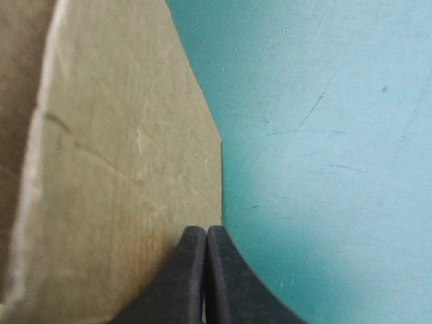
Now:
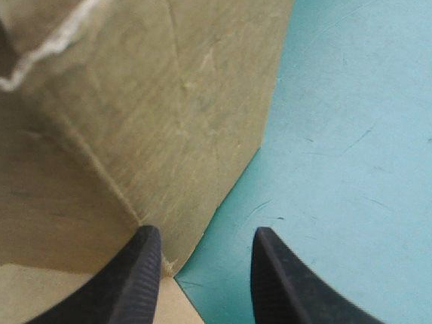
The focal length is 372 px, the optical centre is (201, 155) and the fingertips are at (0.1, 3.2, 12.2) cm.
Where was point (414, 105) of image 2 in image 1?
[361, 58]
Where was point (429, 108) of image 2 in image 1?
[377, 56]
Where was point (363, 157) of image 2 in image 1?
[320, 125]
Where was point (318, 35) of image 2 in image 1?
[252, 10]
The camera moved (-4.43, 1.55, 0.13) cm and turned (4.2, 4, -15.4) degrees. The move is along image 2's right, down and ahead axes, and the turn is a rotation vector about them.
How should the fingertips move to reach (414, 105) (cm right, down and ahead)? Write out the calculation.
Match in image 1: (361, 58)
Lens distortion: small
Without the rotation = (361, 58) rotated by (-4.2, -4, 15.4) degrees = (345, 129)
Shift in x = 345 − 414 = -69 px
Pixels from centre = 345 − 201 = 144 px
Depth = (focal length × move right − pixels from centre × move ahead) ÷ shift = (372 × (-4.43) − 144 × 0.13) ÷ (-69) = (-1647.96 − 18.72) ÷ (-69) = -1666.68 ÷ (-69) = 24.2 cm
Right of the camera ≈ 13.7 cm
Down from the camera ≈ -3.2 cm
From the fingertips = (right, down, depth) − fingertips = (13.7, -3.2, 24.2) − (0.1, 3.2, 12.2) = (13.6, -6.4, 12.0) cm
Between the fingers? no
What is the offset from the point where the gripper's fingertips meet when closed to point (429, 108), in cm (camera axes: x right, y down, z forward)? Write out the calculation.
Match in image 1: (377, 56)
Lens distortion: small
Without the rotation = (377, 56) rotated by (-4.2, -4, 15.4) degrees = (360, 131)
Shift in x = 360 − 429 = -69 px
Pixels from centre = 360 − 201 = 159 px
Depth = (focal length × move right − pixels from centre × move ahead) ÷ shift = (372 × (-4.43) − 159 × 0.13) ÷ (-69) = (-1647.96 − 20.67) ÷ (-69) = -1668.63 ÷ (-69) = 24.2 cm
Right of the camera = (x − centre x) × depth ÷ focal length = (429 − 201) × 24.2 ÷ 372 = 14.8 cm
Down from the camera = (y − centre y) × depth ÷ focal length = (108 − 155) × 24.2 ÷ 372 = -3.1 cm
From the fingertips = (right, down, depth) − fingertips = (14.8, -3.1, 24.2) − (0.1, 3.2, 12.2) = (14.7, -6.3, 12.0) cm
Between the fingers? no
